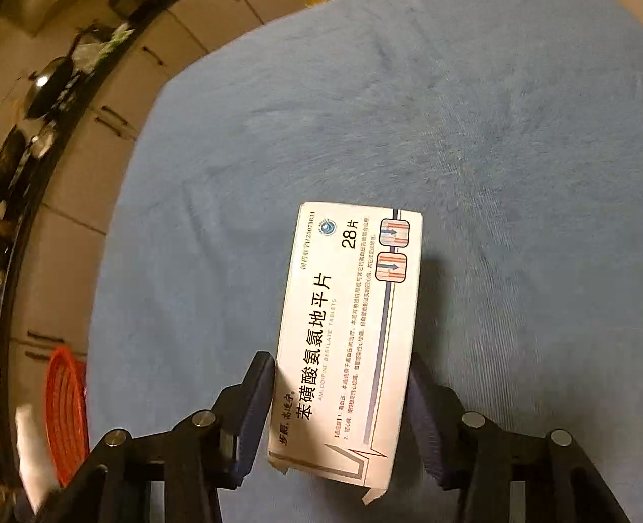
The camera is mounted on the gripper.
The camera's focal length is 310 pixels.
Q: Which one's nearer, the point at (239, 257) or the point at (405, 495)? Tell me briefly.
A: the point at (405, 495)
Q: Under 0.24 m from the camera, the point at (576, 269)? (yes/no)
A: Yes.
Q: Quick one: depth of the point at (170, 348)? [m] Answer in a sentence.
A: It's 0.211 m away.
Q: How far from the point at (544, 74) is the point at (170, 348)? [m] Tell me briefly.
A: roughly 0.362 m
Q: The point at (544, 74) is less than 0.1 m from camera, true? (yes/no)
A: No.
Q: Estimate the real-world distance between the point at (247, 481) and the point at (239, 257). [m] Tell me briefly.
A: Best guess: 0.149 m.
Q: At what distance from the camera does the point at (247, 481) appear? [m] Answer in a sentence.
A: That's 0.153 m.
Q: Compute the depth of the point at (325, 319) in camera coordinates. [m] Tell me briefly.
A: Maybe 0.108 m.
